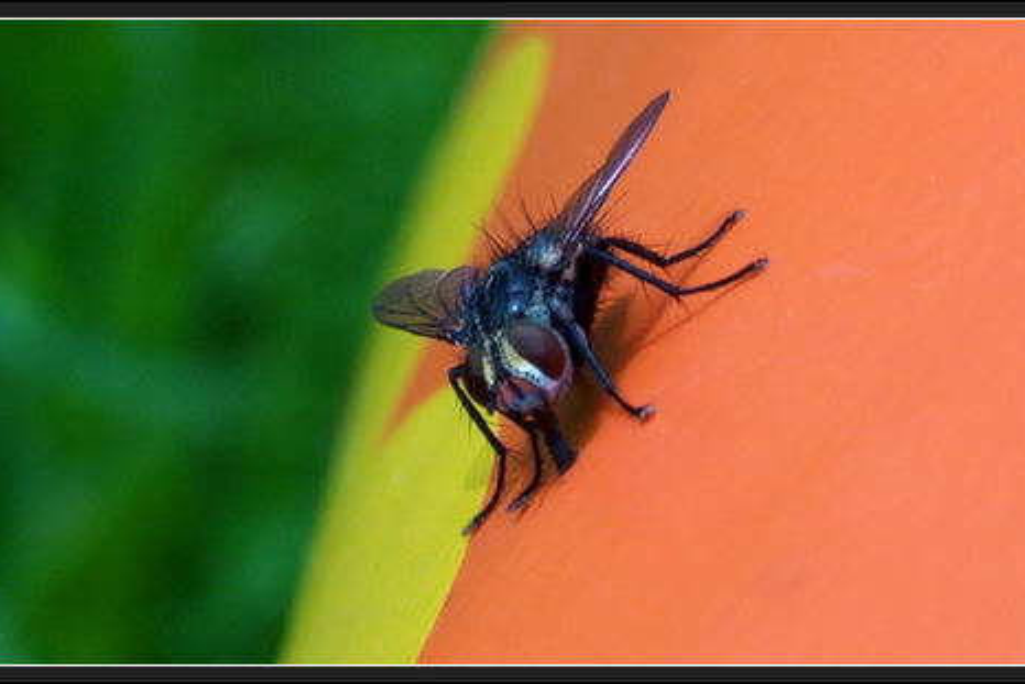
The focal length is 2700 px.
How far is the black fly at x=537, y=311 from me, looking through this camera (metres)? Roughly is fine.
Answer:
0.08 m
